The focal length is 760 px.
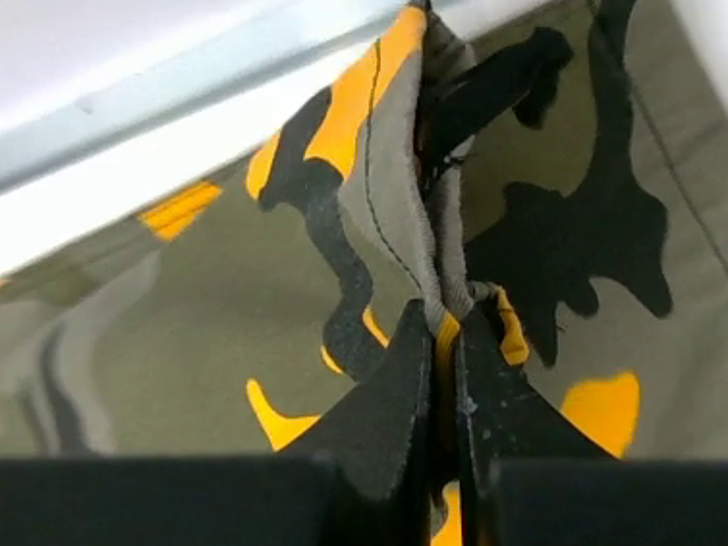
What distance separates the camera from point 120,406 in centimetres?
32.3

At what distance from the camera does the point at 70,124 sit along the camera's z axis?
0.363 metres

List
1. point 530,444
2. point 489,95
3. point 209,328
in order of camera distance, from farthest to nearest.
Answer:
1. point 209,328
2. point 489,95
3. point 530,444

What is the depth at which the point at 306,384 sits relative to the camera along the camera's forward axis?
27.7 centimetres

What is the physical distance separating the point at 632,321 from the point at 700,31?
3.79 inches

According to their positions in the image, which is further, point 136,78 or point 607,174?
point 136,78

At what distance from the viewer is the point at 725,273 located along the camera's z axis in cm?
22.3

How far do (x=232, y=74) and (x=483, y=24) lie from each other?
0.119 metres

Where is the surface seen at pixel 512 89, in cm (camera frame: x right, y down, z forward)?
(3.5, -4.4, 17.5)

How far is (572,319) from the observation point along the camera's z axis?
245 millimetres

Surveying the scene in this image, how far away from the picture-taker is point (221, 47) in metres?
0.328

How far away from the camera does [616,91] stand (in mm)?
234

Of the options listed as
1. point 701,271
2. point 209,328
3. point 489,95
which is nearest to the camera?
point 489,95

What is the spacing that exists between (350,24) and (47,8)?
0.363 feet

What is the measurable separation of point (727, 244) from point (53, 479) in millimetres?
225

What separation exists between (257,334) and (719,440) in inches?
6.38

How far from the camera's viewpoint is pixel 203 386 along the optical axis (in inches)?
11.88

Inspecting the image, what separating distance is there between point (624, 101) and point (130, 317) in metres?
0.212

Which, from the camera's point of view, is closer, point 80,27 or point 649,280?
point 649,280

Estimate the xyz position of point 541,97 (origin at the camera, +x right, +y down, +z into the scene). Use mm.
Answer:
(60, -59, 246)

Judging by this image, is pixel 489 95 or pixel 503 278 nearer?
pixel 489 95

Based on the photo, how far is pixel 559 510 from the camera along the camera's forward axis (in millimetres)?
33

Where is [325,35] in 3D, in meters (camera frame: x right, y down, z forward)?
(-0.016, -0.097, 0.306)
